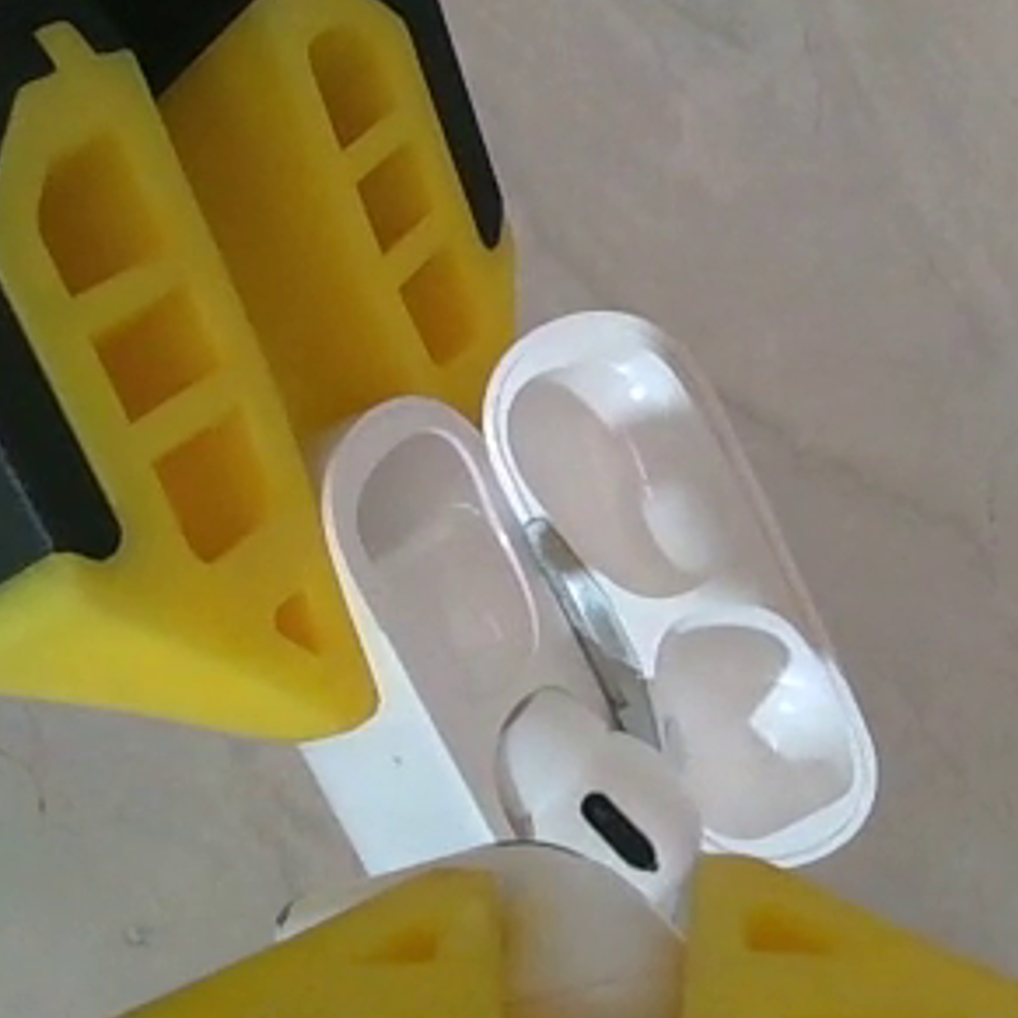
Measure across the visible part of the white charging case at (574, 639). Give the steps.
Real size ≈ 5.0 cm
Edges: (308, 761), (782, 545)
Size in the image = √((782 − 308)² + (761 − 545)²) = 521 px
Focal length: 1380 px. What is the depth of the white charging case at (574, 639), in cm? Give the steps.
Depth = focal length × real size ÷ size in the image = 1380 × 5.0 ÷ 521 = 13.2 cm
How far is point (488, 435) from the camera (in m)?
0.129
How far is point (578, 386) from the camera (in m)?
0.131
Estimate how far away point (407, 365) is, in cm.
13.2
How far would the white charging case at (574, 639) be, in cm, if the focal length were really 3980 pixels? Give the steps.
Depth = focal length × real size ÷ size in the image = 3980 × 5.0 ÷ 521 = 38.2 cm
